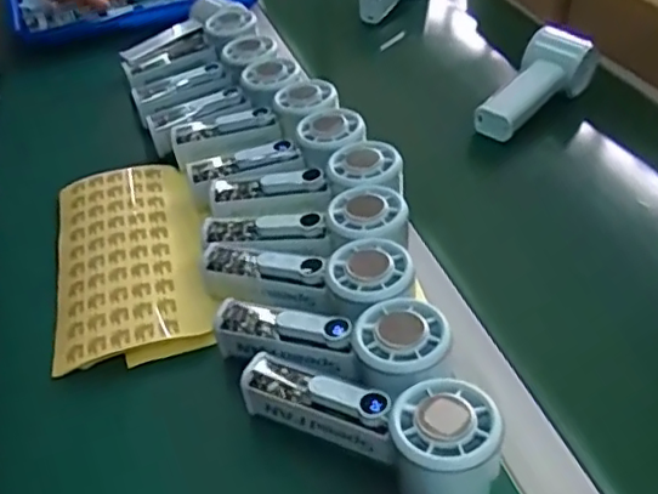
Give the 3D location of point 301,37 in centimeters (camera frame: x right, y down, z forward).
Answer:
(-5.8, -43.8, 148.2)

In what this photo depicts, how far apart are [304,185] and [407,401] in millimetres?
228

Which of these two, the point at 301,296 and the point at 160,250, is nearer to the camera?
the point at 301,296

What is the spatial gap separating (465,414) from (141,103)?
18.89 inches

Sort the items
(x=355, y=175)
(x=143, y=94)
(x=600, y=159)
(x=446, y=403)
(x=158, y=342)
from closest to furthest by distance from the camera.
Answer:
(x=446, y=403) → (x=158, y=342) → (x=355, y=175) → (x=143, y=94) → (x=600, y=159)

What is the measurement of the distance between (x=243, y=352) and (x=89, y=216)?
21.2 centimetres

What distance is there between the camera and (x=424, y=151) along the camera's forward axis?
0.96 meters

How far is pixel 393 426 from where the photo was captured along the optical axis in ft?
1.22

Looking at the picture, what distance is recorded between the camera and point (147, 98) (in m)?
0.70

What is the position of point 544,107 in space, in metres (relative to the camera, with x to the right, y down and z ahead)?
(0.223, -0.145, 0.748)

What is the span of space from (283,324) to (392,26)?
61.1cm

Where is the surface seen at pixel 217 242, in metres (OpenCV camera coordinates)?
(-0.083, -0.004, 0.524)

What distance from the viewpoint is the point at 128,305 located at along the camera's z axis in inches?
19.70

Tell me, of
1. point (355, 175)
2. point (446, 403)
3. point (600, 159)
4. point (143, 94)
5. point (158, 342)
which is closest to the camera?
point (446, 403)

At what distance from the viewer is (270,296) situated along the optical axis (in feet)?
1.64

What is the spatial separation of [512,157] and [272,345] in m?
0.45

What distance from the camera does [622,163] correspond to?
796 mm

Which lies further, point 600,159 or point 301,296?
point 600,159

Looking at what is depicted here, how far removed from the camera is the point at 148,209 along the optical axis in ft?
1.92

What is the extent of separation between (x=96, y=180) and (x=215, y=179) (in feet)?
0.39

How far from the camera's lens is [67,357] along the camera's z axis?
475 mm

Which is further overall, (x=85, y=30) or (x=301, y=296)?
(x=85, y=30)

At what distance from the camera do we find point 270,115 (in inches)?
24.86
